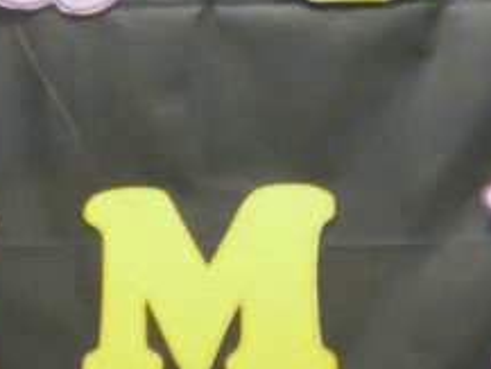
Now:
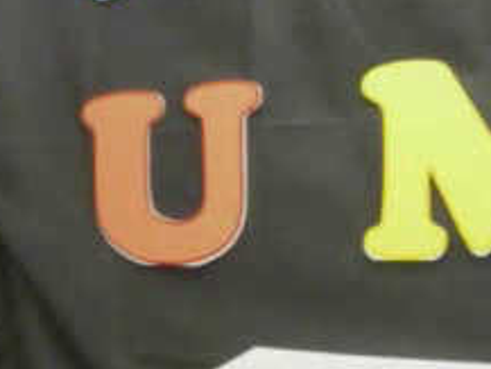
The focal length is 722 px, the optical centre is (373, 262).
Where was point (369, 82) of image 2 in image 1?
[92, 207]
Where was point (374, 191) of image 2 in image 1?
[93, 316]
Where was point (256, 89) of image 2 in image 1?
out of view
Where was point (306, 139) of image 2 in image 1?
[30, 261]
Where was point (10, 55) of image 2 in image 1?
out of view
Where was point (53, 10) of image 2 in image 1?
out of view
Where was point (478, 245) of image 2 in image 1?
out of view
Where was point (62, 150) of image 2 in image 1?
out of view
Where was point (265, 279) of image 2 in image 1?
out of view
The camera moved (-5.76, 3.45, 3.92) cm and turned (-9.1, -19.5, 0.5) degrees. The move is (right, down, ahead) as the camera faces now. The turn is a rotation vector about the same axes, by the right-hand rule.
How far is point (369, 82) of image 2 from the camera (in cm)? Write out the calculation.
Match in image 1: (92, 207)
Lens distortion: too large to triangulate
Depth ≈ 98.4 cm
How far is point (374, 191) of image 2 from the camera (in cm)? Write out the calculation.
Match in image 1: (93, 316)
Lens distortion: too large to triangulate
Depth ≈ 99.7 cm
